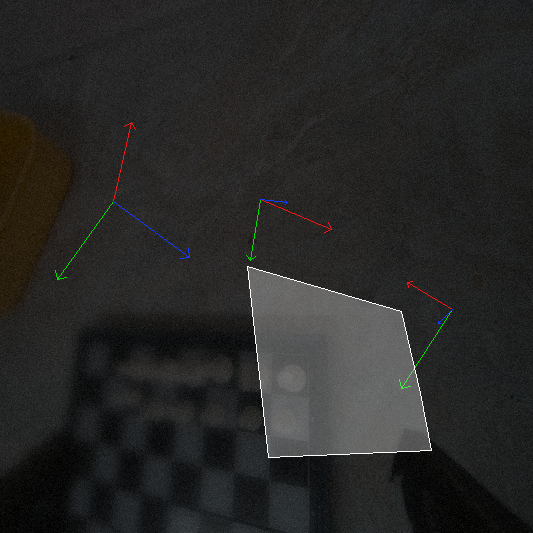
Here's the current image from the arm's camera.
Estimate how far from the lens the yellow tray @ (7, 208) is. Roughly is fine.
It's about 37 centimeters away.
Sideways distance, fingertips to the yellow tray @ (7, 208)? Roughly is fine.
Around 25 centimeters left.
